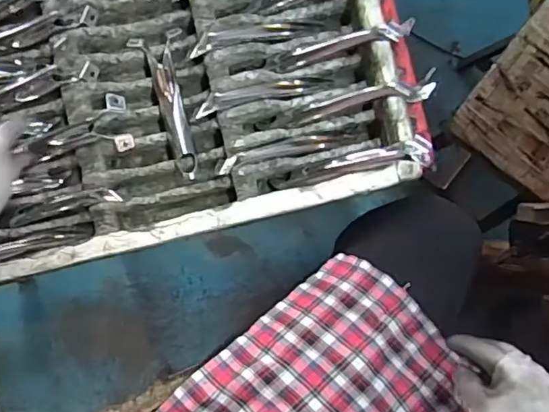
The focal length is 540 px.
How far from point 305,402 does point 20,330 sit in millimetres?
909

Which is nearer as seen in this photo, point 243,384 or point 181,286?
point 243,384

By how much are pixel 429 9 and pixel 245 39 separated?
0.793m

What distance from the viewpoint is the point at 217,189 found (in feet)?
2.093

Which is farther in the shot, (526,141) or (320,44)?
(526,141)

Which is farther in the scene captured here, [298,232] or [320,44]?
[298,232]

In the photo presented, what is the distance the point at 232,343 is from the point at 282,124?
0.259 meters

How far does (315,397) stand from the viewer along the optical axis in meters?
0.495

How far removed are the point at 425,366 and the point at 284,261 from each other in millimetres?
677

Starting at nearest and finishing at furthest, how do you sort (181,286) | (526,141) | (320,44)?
1. (320,44)
2. (526,141)
3. (181,286)

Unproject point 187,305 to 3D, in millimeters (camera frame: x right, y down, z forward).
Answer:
(-196, 222, 1178)

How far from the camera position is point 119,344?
3.851ft

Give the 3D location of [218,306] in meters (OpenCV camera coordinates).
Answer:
(-0.126, 0.224, 1.181)

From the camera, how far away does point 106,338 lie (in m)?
1.178

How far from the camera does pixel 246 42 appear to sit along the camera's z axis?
0.610m

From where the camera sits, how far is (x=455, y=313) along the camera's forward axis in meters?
0.596

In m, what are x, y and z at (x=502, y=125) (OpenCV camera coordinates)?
(0.349, -0.123, 0.865)

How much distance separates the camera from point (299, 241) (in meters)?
1.189

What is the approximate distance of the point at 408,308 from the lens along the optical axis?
1.791 ft

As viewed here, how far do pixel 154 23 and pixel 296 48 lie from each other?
170mm

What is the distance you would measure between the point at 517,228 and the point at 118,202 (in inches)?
21.32

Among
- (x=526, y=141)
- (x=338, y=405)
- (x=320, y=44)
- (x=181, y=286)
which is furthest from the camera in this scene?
(x=181, y=286)

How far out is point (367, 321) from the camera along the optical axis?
52.7 cm
